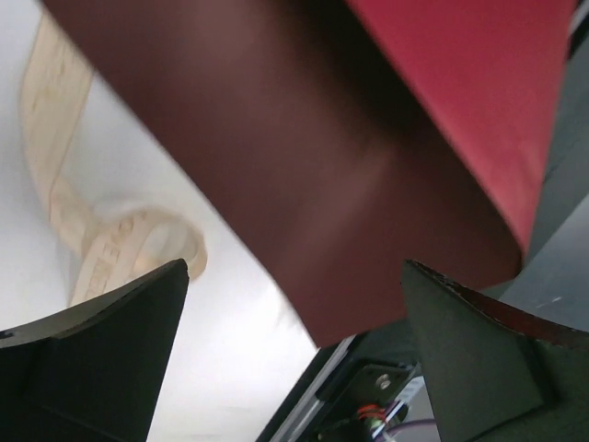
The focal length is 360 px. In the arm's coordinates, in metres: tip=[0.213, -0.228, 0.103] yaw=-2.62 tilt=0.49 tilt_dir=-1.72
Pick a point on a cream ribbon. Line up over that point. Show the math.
Cream ribbon: at (58, 75)
Spot straight below the gripper: (248, 186)
Gap right in the image ≈ -0.085 m
Gap up in the image ≈ 0.069 m
Image right, in the arm's axes = (cos(yaw), sin(yaw)) = (cos(-2.62), sin(-2.62)) = (-0.867, -0.498)
Image up, in the arm's axes = (-sin(yaw), cos(yaw)) = (0.498, -0.867)
Move = gap right × image right + gap up × image up = -0.085 × (-0.867, -0.498) + 0.069 × (0.498, -0.867) = (0.108, -0.017) m
New position = tip + move = (0.213, -0.228) + (0.108, -0.017) = (0.321, -0.245) m
Length of the move = √(0.108² + (-0.017)²) = 0.109 m
Already lined up (within 0.02 m)? 0.109 ≥ 0.02, so no
